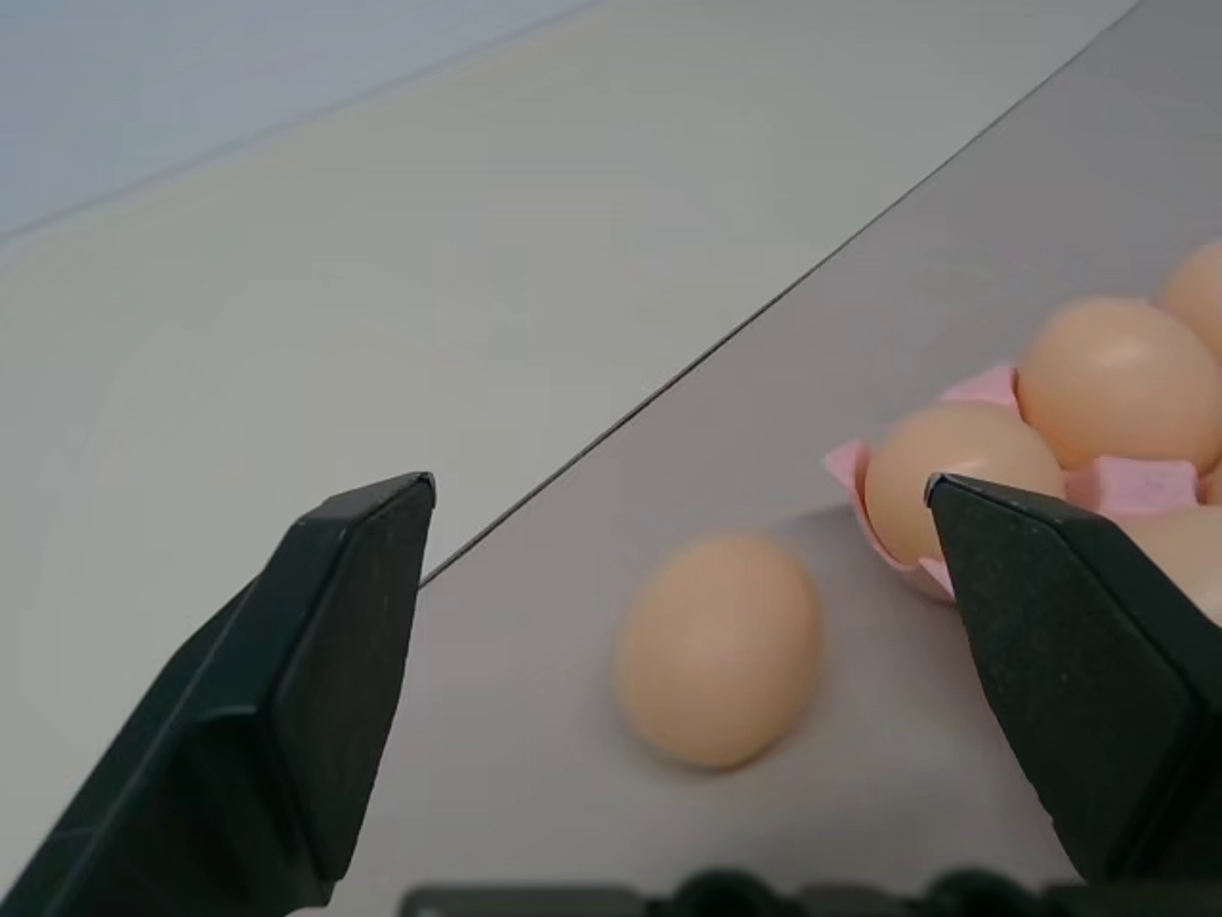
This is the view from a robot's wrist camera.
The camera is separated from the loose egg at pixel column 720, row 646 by 13.4 cm.
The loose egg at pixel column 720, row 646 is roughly 3.9 cm across.
